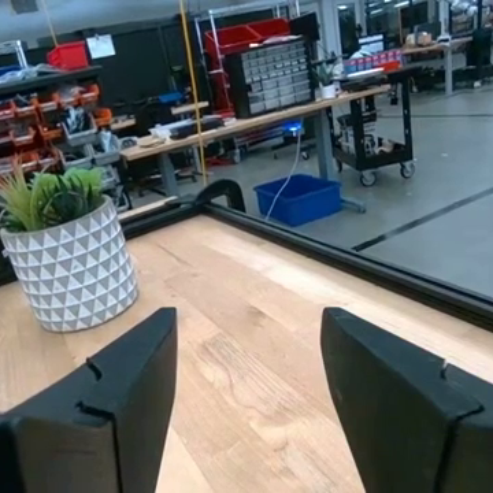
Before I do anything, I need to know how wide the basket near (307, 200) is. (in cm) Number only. 52.7
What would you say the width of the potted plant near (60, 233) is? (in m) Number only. 0.121
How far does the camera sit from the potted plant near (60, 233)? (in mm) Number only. 454
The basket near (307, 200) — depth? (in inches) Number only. 109.5
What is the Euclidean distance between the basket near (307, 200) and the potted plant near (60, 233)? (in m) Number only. 2.475
